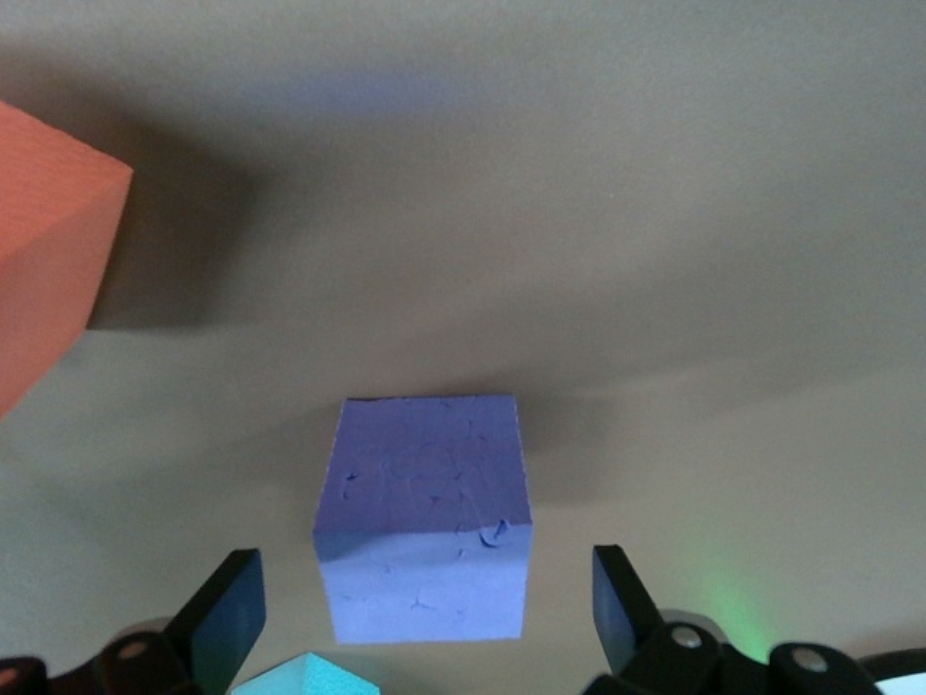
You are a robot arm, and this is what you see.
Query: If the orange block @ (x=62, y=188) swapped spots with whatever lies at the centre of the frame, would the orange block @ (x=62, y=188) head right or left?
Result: right
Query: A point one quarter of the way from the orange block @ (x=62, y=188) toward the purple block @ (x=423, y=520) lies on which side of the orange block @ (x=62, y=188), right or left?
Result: right
